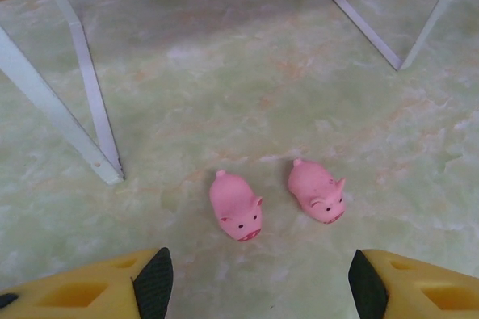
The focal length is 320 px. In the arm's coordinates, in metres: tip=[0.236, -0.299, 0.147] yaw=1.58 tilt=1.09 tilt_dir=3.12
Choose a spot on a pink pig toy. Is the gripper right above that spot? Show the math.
Pink pig toy: pixel (237, 208)
Spot straight below the gripper: (250, 301)
Error right in the picture ~ -0.011 m
Error up in the picture ~ 0.053 m
Picture right, in the arm's axes = (cos(yaw), sin(yaw)) = (cos(1.58), sin(1.58)) = (-0.009, 1.000)
Picture up, in the arm's axes = (-sin(yaw), cos(yaw)) = (-1.000, -0.009)
Move = error right * picture right + error up * picture up = -0.011 * (-0.009, 1.000) + 0.053 * (-1.000, -0.009) = (-0.053, -0.011) m
New position = tip + move = (0.236, -0.299) + (-0.053, -0.011) = (0.183, -0.310) m
Distance to move = sqrt((-0.053)**2 + (-0.011)**2) = 0.054 m
Lined up (within 0.02 m)? 0.054 >= 0.02, so no
